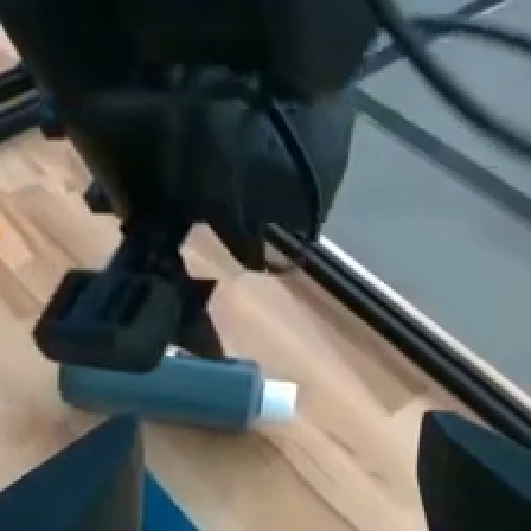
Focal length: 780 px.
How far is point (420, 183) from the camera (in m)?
1.976
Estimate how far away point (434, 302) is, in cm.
173.1
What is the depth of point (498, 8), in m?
2.510
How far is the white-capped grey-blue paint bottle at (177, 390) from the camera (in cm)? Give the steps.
Actual span ≈ 16.1 cm
Endpoints: (59, 381), (295, 400)
Span in pixels = √((295 - 59)² + (400 - 381)²) = 237 px
Distance = focal length · actual span / span in pixels = 780 · 16.1 / 237 = 53.0 cm
